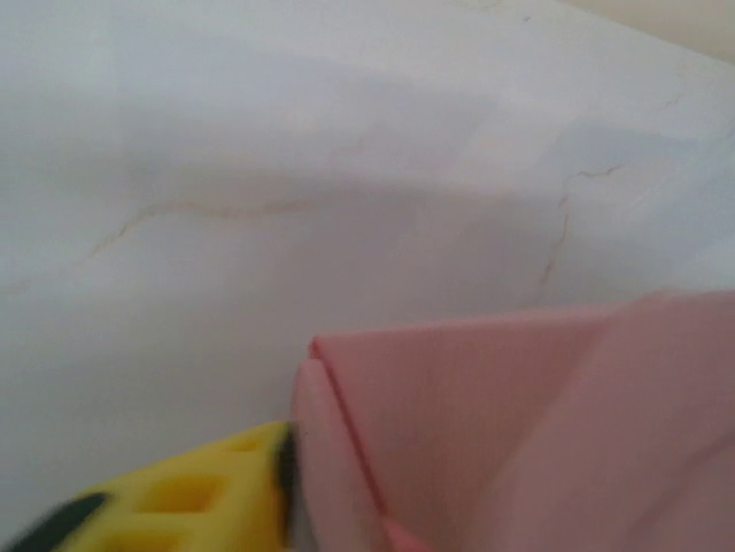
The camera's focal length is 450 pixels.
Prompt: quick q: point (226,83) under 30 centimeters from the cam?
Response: yes

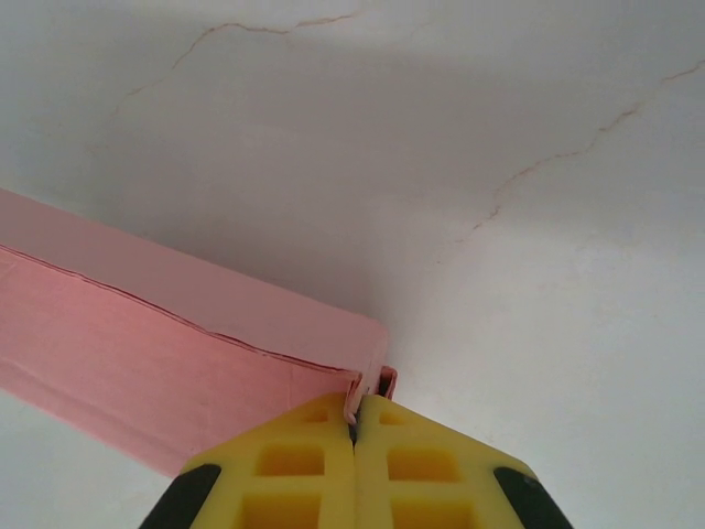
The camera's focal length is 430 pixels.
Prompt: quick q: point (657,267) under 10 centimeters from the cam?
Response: no

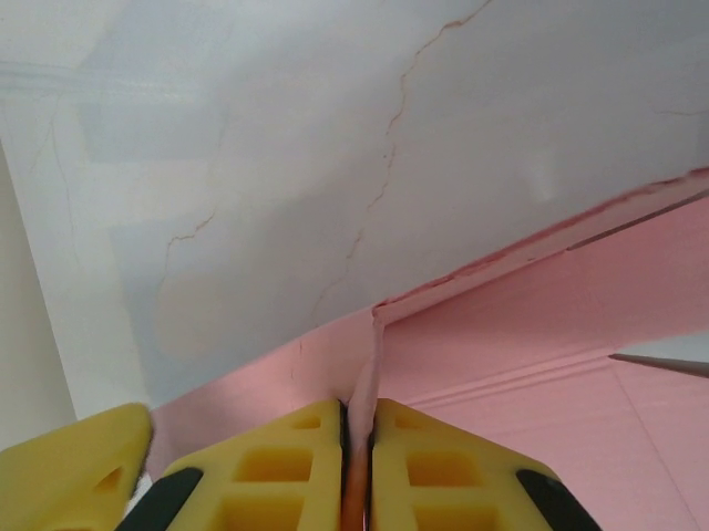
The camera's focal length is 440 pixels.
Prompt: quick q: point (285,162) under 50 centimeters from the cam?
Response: yes

